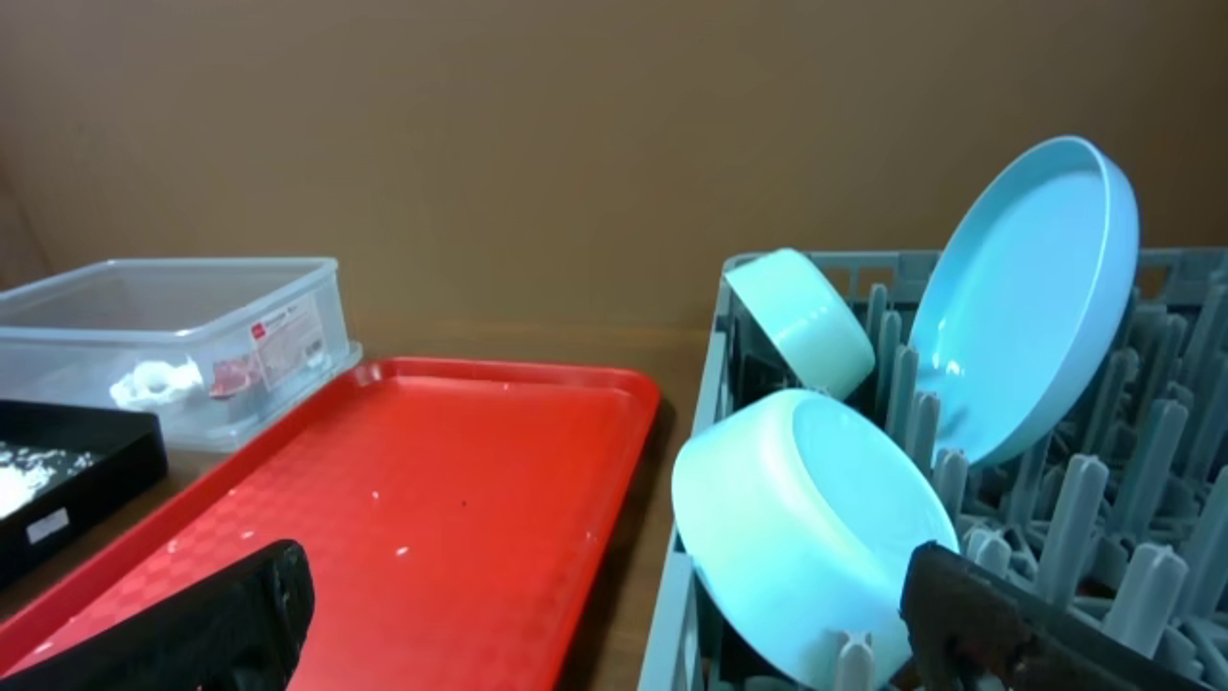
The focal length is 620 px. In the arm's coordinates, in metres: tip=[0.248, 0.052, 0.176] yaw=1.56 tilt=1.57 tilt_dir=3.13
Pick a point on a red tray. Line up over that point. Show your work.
Red tray: at (442, 473)
Where the gripper would land: below the image
Error right in the image ≈ -0.135 m
Error up in the image ≈ 0.293 m
Image right, in the arm's axes = (cos(yaw), sin(yaw)) = (cos(1.56), sin(1.56)) = (0.011, 1.000)
Image up, in the arm's axes = (-sin(yaw), cos(yaw)) = (-1.000, 0.011)
Move = error right × image right + error up × image up = -0.135 × (0.011, 1.000) + 0.293 × (-1.000, 0.011) = (-0.294, -0.132) m
New position = tip + move = (0.248, 0.052) + (-0.294, -0.132) = (-0.046, -0.080) m
Distance to move = √((-0.294)² + (-0.132)²) = 0.322 m
Lined up already (within 0.02 m)? 0.322 ≥ 0.02, so no
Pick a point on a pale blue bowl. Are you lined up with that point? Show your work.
Pale blue bowl: at (1025, 298)
Where the gripper would land: below the image
Error right in the image ≈ 0.227 m
Error up in the image ≈ 0.256 m
Image right, in the arm's axes = (cos(yaw), sin(yaw)) = (cos(1.56), sin(1.56)) = (0.011, 1.000)
Image up, in the arm's axes = (-sin(yaw), cos(yaw)) = (-1.000, 0.011)
Move = error right × image right + error up × image up = 0.227 × (0.011, 1.000) + 0.256 × (-1.000, 0.011) = (-0.254, 0.230) m
New position = tip + move = (0.248, 0.052) + (-0.254, 0.230) = (-0.006, 0.282) m
Distance to move = √((-0.254)² + 0.230²) = 0.343 m
Lined up (within 0.02 m)? 0.343 ≥ 0.02, so no
